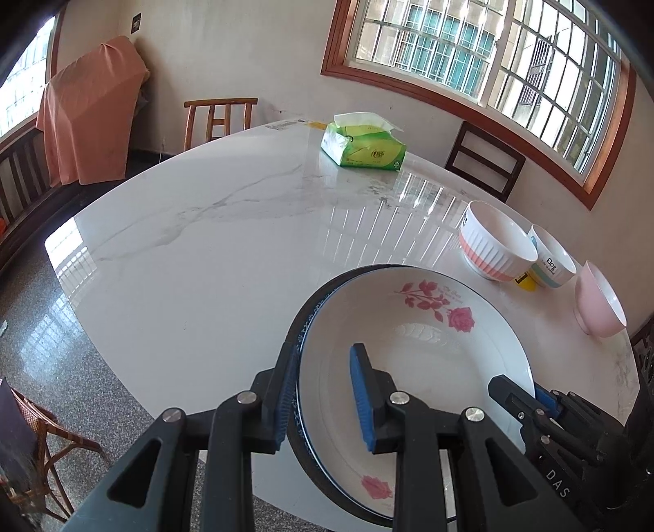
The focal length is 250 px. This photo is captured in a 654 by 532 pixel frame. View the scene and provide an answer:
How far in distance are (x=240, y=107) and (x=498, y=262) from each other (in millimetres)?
1446

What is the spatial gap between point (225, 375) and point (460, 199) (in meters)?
0.502

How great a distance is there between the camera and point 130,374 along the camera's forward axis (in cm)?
13.3

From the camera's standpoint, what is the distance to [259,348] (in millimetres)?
171

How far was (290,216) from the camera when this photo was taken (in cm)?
28.1

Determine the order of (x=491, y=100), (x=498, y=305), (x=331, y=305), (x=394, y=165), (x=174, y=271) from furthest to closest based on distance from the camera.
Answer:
(x=491, y=100), (x=394, y=165), (x=498, y=305), (x=174, y=271), (x=331, y=305)

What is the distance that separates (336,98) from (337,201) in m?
1.034

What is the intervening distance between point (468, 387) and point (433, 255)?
0.177 meters

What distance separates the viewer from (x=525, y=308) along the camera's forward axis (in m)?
0.256

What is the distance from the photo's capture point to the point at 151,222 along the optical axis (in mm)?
237

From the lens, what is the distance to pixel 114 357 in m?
0.136

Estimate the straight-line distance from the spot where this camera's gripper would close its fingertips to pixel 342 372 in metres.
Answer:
0.018

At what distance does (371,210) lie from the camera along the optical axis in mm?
321

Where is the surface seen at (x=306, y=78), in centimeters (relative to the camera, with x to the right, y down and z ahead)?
(-8.2, -102.8, 95.0)

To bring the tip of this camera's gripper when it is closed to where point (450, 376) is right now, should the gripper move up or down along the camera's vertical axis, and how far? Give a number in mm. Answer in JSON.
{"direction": "down", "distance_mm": 31}

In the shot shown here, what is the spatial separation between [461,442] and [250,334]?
0.154 meters

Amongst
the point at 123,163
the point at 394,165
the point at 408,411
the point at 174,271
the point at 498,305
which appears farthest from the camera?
the point at 123,163

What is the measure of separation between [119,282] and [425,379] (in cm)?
26.9

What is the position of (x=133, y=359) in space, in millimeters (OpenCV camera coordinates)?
(-140, 57, 141)

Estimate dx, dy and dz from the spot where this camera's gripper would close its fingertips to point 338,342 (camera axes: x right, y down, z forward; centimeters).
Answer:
(0.9, -0.2, 0.6)

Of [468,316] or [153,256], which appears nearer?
[468,316]

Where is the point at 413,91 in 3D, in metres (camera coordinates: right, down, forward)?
(0.406, -0.850, 0.821)

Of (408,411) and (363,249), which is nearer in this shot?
(408,411)

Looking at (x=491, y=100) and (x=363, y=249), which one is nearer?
(x=363, y=249)

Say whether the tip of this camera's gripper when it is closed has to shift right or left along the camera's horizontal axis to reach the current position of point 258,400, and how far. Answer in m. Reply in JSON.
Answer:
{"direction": "left", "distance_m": 0.021}

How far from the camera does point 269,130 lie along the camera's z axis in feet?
1.649

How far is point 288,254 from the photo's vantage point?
239mm
